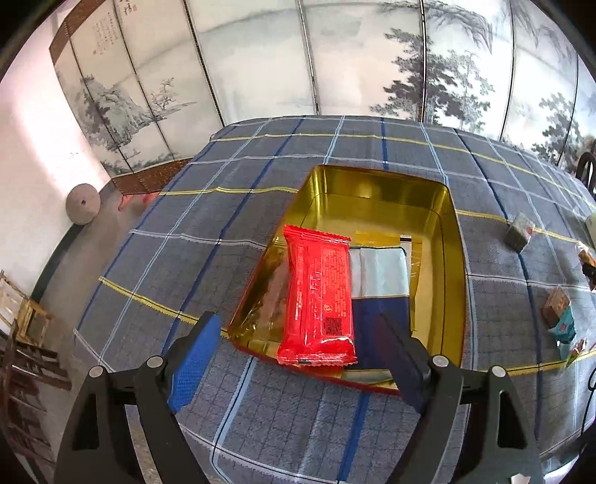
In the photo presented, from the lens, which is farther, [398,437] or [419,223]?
[419,223]

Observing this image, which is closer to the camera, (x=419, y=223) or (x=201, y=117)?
(x=419, y=223)

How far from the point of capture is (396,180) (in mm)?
254

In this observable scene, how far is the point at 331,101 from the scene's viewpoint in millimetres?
878

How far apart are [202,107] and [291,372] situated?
1275 mm

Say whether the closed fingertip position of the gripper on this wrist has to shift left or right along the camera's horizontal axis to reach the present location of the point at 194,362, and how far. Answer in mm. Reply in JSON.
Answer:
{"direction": "left", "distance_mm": 40}

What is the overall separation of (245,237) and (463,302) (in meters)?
0.25

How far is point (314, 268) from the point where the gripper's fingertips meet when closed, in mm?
52

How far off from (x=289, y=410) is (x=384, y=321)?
0.12 m

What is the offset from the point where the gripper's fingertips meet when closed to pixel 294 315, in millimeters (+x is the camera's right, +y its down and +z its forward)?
(-2, 9, 25)

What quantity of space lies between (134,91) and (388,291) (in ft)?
5.34

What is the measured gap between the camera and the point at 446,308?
7.13 inches

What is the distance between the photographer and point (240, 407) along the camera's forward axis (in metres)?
0.16

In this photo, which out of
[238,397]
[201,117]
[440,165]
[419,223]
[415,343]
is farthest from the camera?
[201,117]

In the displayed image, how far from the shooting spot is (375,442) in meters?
0.13

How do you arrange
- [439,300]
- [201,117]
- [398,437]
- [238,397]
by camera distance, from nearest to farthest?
[398,437] → [238,397] → [439,300] → [201,117]

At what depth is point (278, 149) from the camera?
43.3 cm

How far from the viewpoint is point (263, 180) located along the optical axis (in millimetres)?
367

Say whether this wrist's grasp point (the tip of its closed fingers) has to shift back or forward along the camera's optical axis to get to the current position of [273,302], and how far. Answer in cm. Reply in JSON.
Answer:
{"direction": "forward", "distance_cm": 5.3}

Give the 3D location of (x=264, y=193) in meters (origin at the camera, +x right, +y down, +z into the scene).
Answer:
(-0.050, -0.091, 0.340)

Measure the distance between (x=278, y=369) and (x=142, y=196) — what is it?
7.187ft

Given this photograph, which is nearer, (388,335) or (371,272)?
(388,335)

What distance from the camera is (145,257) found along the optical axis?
0.30m

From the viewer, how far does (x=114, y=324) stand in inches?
9.04

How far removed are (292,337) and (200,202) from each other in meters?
0.30

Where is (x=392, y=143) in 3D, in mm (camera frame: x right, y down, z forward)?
(193, -223, 398)

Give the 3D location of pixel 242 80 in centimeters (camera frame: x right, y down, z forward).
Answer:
(-25.7, -81.4, 83.7)
